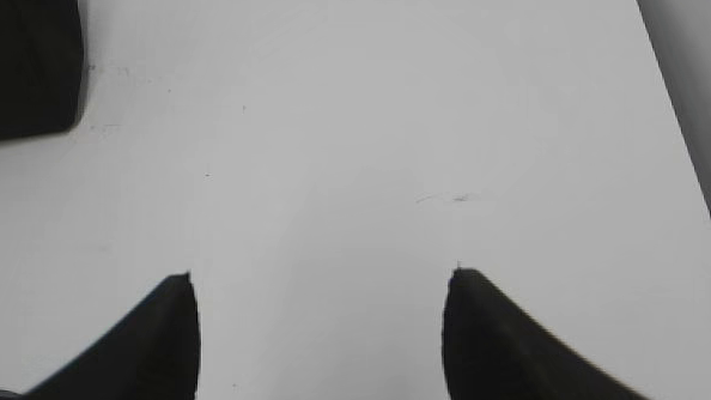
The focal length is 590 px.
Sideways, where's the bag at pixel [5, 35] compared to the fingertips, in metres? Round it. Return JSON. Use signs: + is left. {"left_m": 0.18}
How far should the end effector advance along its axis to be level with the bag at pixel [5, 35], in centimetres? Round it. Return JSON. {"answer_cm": 25}
